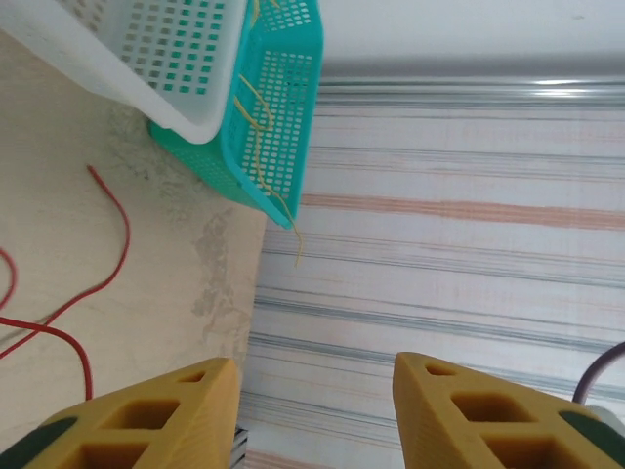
- What distance separates the green basket at (288, 117) from the camera?
(A) 0.93m
(B) 0.39m
(C) 0.60m
(D) 1.43m
- C
- How far from the camera would you say the white basket at (146, 49) is?
(A) 2.38m
(B) 1.22m
(C) 0.63m
(D) 0.32m
- D
- Looking at this photo, what's the depth of the point at (319, 305)?
(A) 0.77m
(B) 0.52m
- A
- distance the green basket at (288, 117) and the white basket at (146, 49)
(A) 0.30m
(B) 0.20m
- A
- What's the distance from my viewpoint to the point at (301, 251)?
(A) 0.36m
(B) 0.79m
(C) 1.17m
(D) 0.54m
- B
- Which of the point at (332, 155) and the point at (44, 389) is at the greater distance from the camera?
(A) the point at (44, 389)
(B) the point at (332, 155)
- B
- So how far away from us is the point at (246, 397) in this picture?
(A) 0.36m
(B) 0.76m
- B
